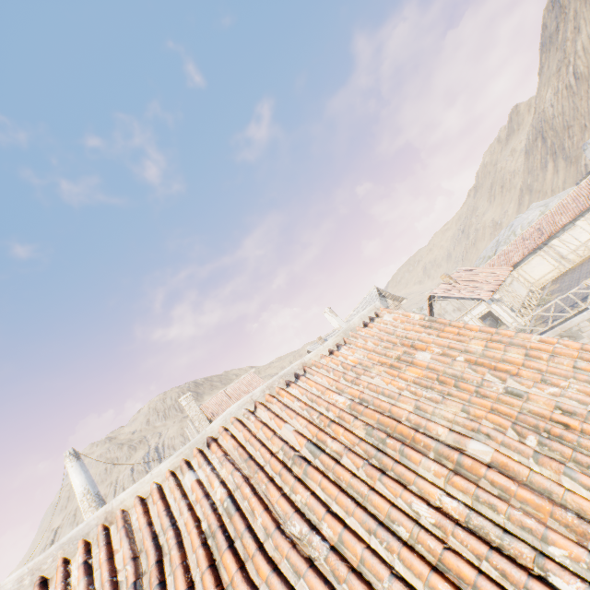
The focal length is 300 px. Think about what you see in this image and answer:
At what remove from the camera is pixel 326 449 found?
323 cm

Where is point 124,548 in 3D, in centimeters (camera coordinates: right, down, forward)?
(-162, 241, 280)

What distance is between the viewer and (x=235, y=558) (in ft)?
8.09

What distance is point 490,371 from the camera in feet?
11.5

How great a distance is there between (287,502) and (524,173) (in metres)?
101

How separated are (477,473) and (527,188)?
3674 inches

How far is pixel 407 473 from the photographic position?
8.91 ft

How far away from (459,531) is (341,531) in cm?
89

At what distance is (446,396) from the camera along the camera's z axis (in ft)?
11.2

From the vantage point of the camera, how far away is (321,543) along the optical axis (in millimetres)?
2393

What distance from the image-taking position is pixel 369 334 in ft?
16.6

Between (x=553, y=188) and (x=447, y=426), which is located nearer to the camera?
(x=447, y=426)

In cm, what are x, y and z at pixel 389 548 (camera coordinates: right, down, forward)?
(72, 193, 225)

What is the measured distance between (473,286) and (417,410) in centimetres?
2356

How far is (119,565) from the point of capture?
273 centimetres

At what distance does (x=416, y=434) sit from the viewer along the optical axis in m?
3.02

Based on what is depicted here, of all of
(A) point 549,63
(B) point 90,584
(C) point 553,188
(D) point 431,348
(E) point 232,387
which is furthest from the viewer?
(A) point 549,63

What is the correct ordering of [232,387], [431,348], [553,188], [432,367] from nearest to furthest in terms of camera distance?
1. [432,367]
2. [431,348]
3. [232,387]
4. [553,188]

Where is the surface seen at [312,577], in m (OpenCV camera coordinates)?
(0.13, 2.10, 2.19)

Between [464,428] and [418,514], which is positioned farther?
[464,428]

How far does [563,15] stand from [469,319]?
8452 centimetres

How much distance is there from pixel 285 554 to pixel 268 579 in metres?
0.19

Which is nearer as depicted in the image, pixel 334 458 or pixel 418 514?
pixel 418 514
